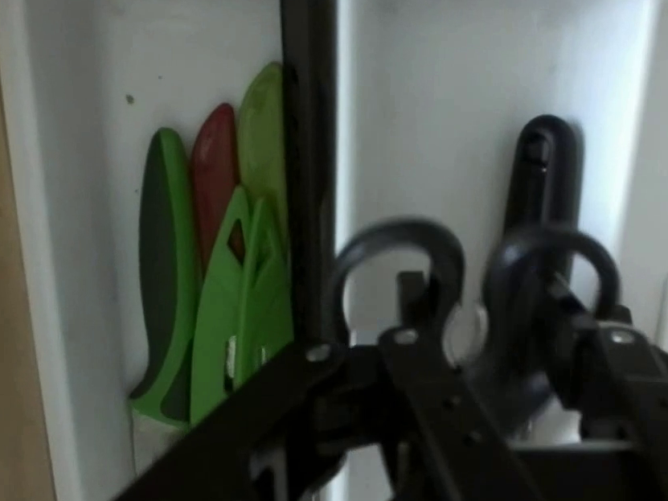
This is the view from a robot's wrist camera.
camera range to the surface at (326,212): 7.8 inches.
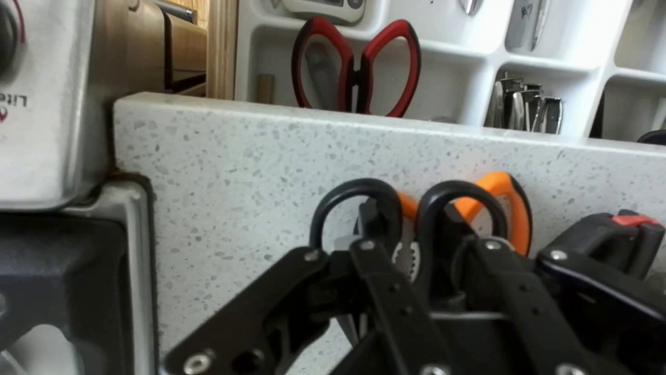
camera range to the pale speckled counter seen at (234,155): 6.6 inches.
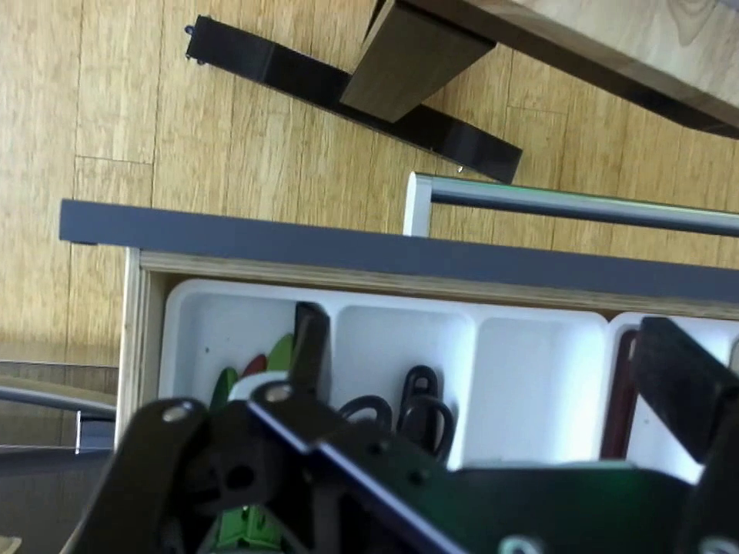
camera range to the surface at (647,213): 14.1 inches.
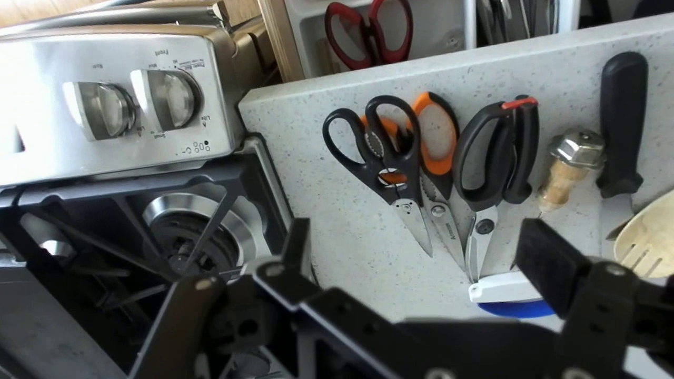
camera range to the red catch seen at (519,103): 11.9 inches.
